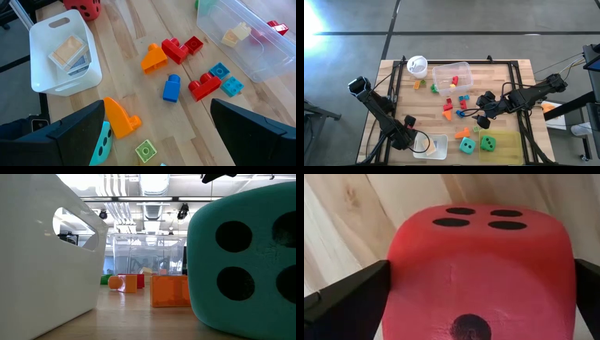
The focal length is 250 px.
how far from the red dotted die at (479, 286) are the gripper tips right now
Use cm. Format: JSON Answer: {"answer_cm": 1.5}
